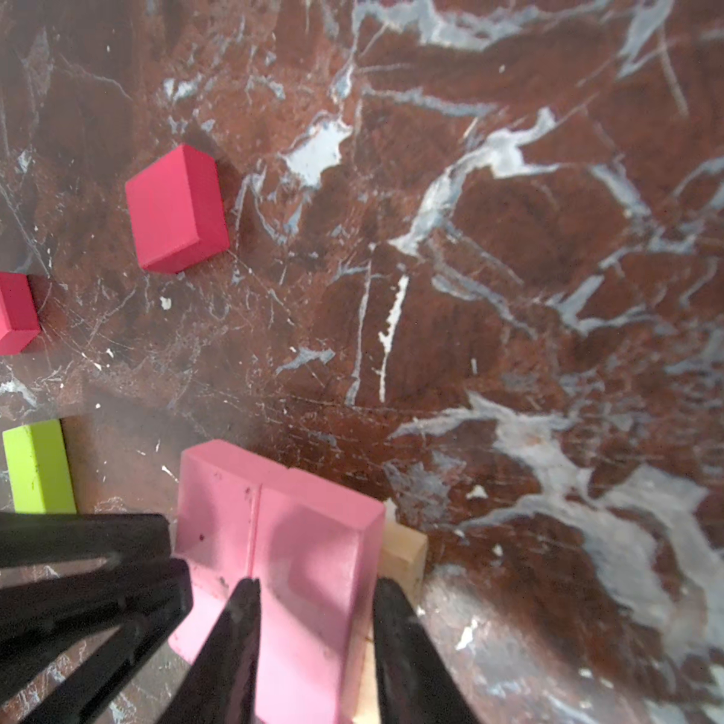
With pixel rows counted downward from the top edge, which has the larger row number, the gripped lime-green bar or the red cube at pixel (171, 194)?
the gripped lime-green bar
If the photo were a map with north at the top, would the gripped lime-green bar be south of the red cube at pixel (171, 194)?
yes
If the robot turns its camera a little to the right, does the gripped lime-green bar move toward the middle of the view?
no
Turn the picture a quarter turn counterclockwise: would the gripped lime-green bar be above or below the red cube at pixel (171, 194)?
below
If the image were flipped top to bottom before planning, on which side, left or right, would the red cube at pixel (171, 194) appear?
left
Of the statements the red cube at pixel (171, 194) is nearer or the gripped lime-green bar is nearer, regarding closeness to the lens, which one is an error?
the gripped lime-green bar is nearer
